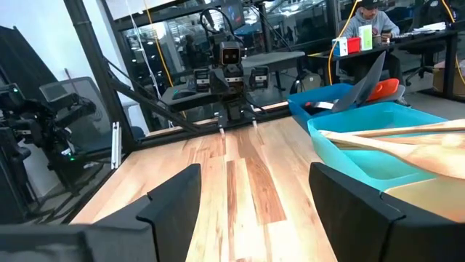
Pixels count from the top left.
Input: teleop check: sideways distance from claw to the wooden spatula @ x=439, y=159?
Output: Right 21.8 centimetres.
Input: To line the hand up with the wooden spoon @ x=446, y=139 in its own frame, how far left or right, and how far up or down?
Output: Right 26.7 centimetres, then down 6.2 centimetres.
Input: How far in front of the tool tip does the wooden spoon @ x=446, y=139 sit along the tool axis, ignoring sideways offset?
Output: Roughly 19.1 centimetres.
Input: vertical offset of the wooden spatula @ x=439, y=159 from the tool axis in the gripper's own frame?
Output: Down 6.6 centimetres.
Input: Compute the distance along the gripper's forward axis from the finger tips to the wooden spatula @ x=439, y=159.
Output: Roughly 14.1 centimetres.
